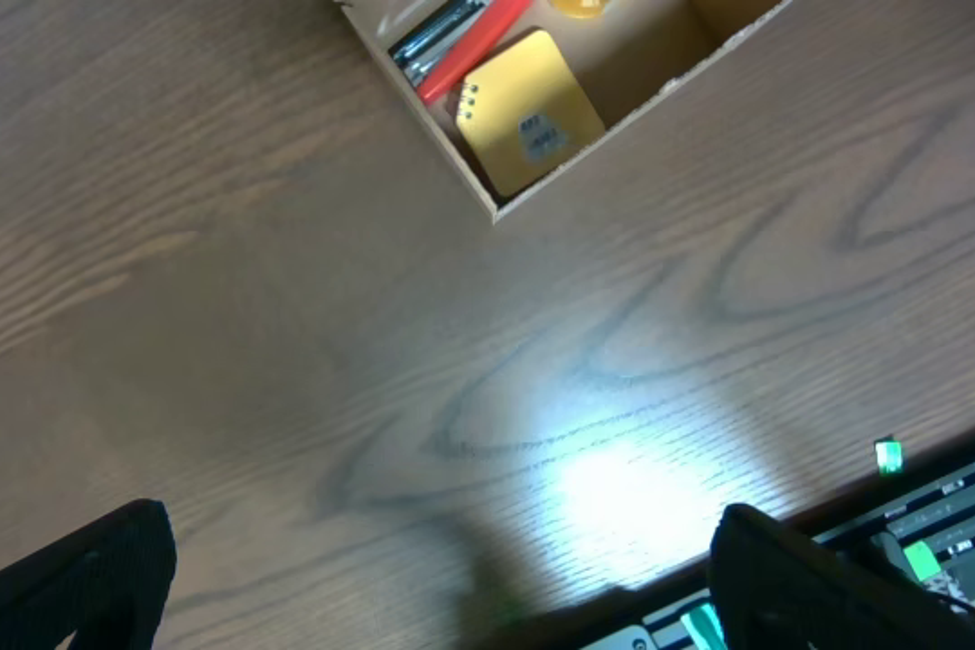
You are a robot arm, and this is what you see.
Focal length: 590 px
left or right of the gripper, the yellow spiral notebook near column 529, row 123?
right

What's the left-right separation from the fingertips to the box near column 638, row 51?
13.2 centimetres to the right

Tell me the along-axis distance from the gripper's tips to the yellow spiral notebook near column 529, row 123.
33.1 centimetres

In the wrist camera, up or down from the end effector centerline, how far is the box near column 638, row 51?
6.6 centimetres up

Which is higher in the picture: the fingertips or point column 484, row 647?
the fingertips

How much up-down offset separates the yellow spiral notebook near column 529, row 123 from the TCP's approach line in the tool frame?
2.3 centimetres up

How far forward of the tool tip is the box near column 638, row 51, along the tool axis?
34.9 centimetres

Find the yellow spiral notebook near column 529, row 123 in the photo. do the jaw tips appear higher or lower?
lower

